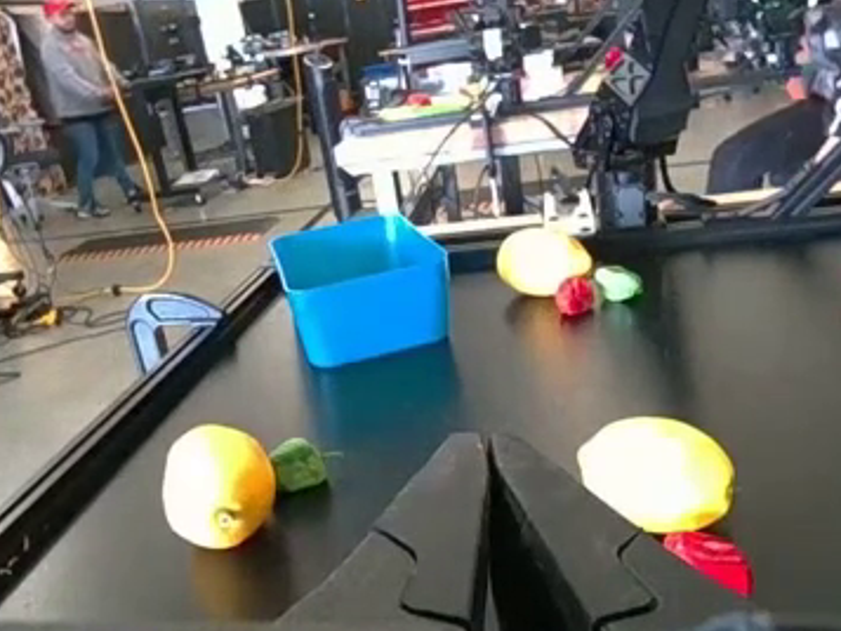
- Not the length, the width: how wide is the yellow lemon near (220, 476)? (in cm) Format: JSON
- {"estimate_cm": 5.2}
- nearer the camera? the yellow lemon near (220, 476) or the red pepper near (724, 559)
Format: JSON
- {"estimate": "red pepper"}
